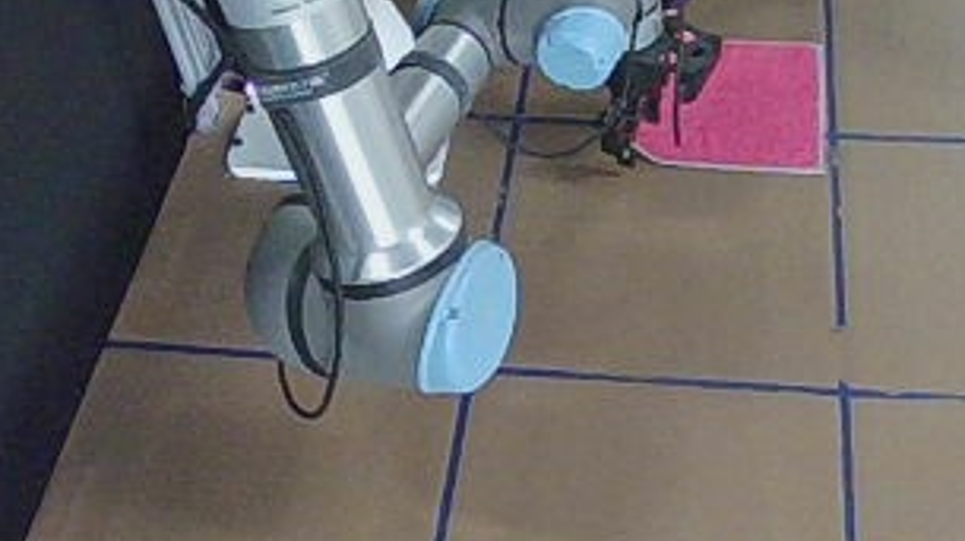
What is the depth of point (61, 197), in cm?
132.2
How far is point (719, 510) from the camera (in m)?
1.16
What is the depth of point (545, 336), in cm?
127.8
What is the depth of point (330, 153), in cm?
76.6
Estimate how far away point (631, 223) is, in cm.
138.1
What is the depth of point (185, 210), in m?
1.39
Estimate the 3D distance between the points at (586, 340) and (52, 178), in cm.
62.2
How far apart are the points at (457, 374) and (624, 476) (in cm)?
35.4
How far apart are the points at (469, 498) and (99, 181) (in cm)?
66.0
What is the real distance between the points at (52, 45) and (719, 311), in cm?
78.5
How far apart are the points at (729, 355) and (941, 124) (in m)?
0.47
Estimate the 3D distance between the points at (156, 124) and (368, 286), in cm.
91.7
